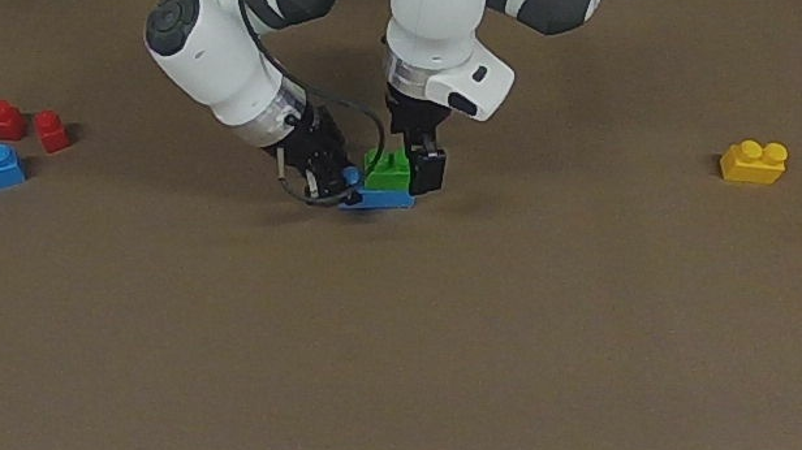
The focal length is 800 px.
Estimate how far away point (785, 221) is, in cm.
100.4
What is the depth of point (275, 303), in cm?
92.8
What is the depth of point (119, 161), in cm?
104.1
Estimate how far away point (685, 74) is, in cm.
113.6
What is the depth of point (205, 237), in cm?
98.0
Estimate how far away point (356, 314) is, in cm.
92.4
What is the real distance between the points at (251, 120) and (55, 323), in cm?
33.7
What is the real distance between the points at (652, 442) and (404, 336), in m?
0.282
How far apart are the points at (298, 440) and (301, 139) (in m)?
0.318
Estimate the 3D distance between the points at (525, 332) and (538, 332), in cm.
1.5
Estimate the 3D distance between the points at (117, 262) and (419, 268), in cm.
36.2
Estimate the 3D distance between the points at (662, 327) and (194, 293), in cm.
54.1
